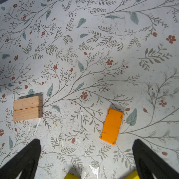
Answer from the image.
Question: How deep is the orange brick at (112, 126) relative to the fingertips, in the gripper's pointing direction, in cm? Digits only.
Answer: 7.5

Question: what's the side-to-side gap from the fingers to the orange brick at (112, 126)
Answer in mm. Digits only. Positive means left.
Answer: -50

